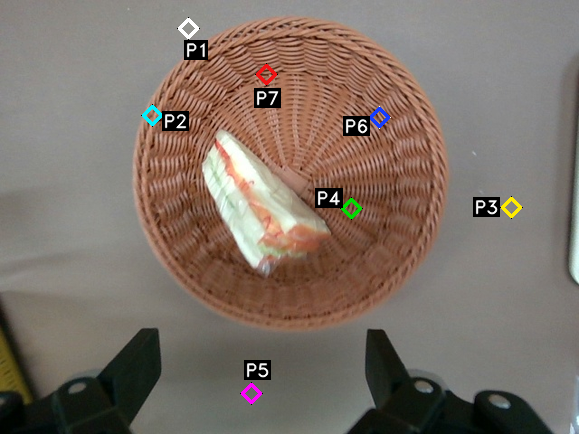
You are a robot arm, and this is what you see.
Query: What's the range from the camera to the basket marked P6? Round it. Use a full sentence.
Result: The camera sees the basket marked P6 at a depth of 34 centimeters.
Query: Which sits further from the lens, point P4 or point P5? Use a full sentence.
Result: Between point P4 and point P5, the one that lies farther from the camera is point P5.
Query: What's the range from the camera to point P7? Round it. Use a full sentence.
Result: Point P7 lies at roughly 34 centimeters from the camera.
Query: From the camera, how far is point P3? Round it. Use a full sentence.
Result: Point P3 sits 38 centimeters from the camera.
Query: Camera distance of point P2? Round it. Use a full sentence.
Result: Point P2 has a depth from the camera of 31 centimeters.
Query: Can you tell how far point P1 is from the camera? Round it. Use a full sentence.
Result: Looking through the camera, point P1 is about 34 centimeters away.
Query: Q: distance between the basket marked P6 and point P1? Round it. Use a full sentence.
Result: In the real scene, the basket marked P6 and point P1 are separated by 21 centimeters, point to point.
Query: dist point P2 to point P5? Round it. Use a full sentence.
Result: From point P2 to point P5 it is 35 centimeters.
